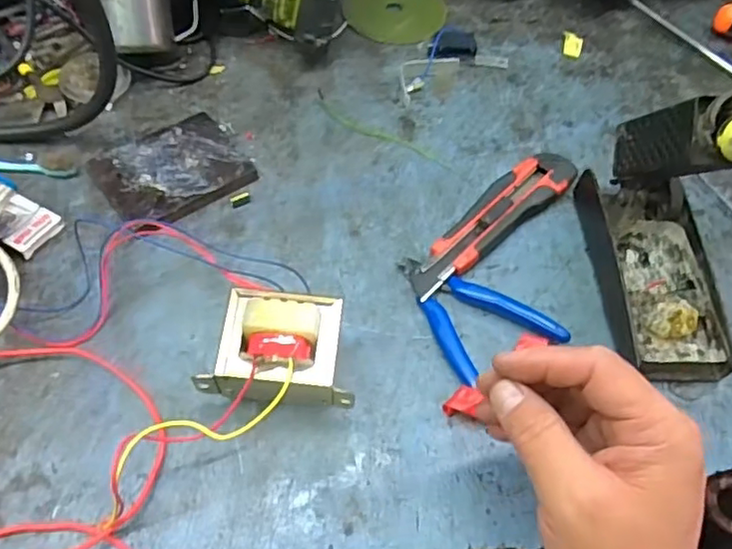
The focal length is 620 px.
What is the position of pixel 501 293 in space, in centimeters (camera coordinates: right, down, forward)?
(9.4, 1.4, 43.5)

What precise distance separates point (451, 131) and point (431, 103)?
40 mm

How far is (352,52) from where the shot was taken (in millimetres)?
594

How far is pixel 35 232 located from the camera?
17.31 inches

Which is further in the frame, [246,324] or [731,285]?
[731,285]

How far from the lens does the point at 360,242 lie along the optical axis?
18.37 inches

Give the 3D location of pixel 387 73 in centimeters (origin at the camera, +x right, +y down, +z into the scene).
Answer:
(2.0, -18.7, 58.2)

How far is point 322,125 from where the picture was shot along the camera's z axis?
1.755 ft

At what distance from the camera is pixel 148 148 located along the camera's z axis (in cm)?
48.8

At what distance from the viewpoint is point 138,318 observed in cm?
41.6

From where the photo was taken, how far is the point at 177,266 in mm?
444

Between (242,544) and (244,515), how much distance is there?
0.015m

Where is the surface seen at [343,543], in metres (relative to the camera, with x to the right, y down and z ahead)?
(-0.013, 0.149, 0.343)

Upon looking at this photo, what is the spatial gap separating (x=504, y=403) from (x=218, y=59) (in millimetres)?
429

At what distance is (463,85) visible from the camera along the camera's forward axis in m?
0.579

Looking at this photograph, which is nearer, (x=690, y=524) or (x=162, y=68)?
(x=690, y=524)

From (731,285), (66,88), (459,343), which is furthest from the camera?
(66,88)

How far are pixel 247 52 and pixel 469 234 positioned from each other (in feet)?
0.948

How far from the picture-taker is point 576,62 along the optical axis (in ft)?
2.003

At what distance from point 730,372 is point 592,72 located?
324 millimetres

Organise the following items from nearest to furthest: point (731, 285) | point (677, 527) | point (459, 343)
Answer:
point (677, 527) → point (459, 343) → point (731, 285)

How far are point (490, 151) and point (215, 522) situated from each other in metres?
0.358

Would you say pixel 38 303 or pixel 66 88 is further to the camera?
pixel 66 88
